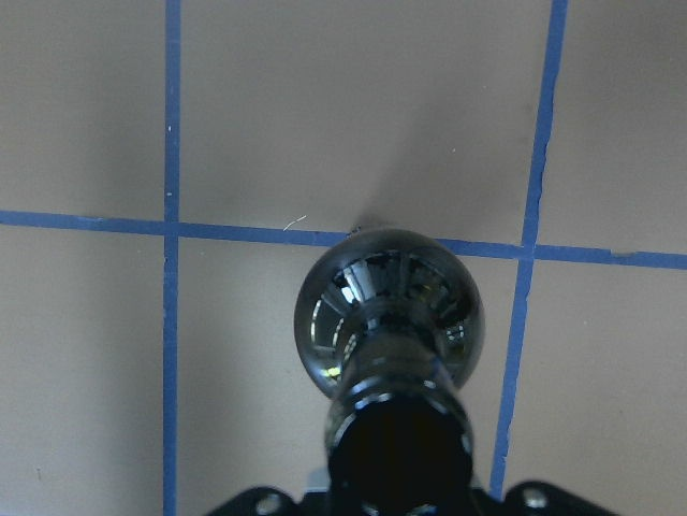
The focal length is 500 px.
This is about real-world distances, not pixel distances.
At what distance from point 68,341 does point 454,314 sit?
0.31 metres

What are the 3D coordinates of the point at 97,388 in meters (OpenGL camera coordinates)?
(-0.186, -0.098, -0.365)

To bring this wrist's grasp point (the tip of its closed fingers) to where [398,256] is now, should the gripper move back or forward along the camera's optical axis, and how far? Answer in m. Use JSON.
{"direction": "forward", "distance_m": 0.019}

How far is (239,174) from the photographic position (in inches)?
13.12

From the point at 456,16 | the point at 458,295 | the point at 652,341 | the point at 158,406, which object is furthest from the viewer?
the point at 158,406

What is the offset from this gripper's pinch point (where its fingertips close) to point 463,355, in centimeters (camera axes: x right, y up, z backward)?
(3.0, 2.4, -2.0)

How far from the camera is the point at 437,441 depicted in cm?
10.5

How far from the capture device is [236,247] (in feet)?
1.12

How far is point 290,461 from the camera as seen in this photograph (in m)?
0.37

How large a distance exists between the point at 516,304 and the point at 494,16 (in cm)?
18.6

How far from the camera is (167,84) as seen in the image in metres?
0.33

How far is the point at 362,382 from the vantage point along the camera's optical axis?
0.377ft

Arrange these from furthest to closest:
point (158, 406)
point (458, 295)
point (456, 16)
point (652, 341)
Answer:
point (158, 406) > point (652, 341) > point (456, 16) > point (458, 295)

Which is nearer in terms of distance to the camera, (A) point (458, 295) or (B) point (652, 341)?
(A) point (458, 295)

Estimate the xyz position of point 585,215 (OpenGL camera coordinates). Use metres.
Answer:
(0.155, 0.026, -0.326)

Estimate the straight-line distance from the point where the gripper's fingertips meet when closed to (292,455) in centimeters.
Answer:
23.0

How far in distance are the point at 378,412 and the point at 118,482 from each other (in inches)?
13.95

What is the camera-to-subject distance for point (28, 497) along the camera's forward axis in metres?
0.38

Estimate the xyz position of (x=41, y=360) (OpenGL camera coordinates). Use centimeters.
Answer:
(-22.7, -7.8, -36.3)

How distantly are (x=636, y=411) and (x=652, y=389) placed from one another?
0.02 m

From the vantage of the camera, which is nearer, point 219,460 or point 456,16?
point 456,16

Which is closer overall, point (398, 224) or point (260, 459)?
point (398, 224)

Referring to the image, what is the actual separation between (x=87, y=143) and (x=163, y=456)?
0.761 ft

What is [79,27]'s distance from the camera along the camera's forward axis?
32.2 cm

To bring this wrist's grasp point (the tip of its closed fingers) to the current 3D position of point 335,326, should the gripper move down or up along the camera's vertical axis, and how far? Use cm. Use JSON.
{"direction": "up", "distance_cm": 3.5}

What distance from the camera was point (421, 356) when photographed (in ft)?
0.42

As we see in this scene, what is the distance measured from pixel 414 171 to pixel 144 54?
193 mm
